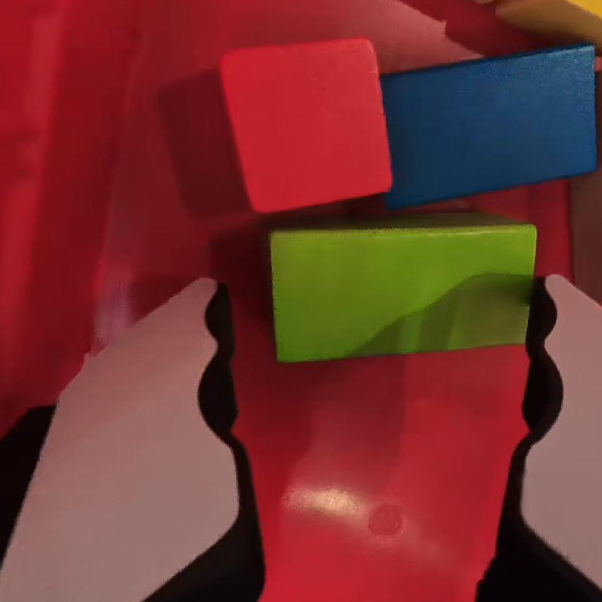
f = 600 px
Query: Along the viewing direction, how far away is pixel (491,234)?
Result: The camera is separated from pixel (491,234) by 12.4 cm.
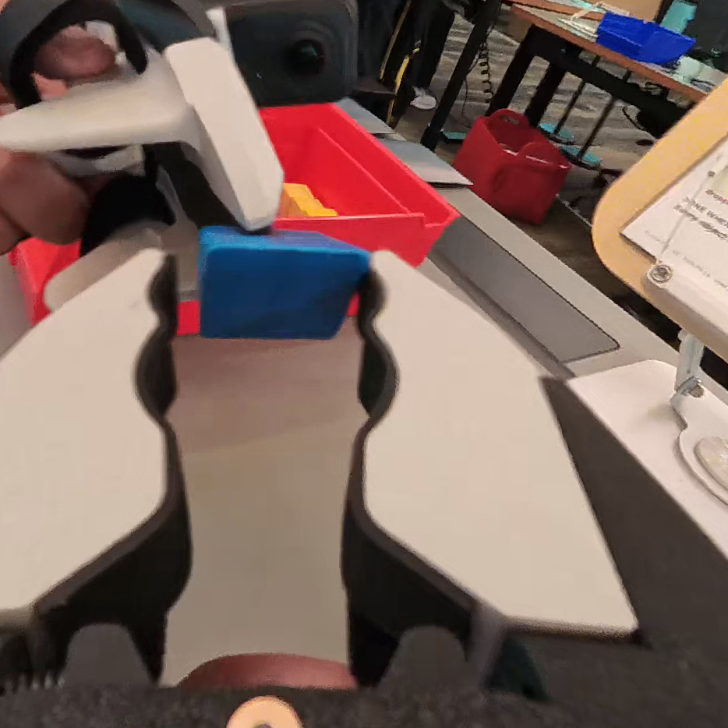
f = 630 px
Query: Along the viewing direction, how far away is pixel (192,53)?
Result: The camera is separated from pixel (192,53) by 13.9 cm.
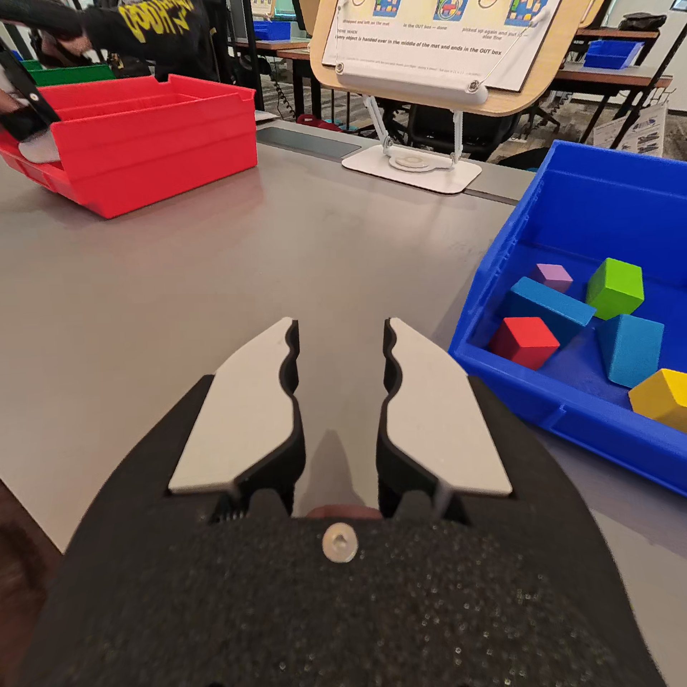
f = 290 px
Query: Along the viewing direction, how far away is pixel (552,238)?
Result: The camera is separated from pixel (552,238) by 34.5 cm.
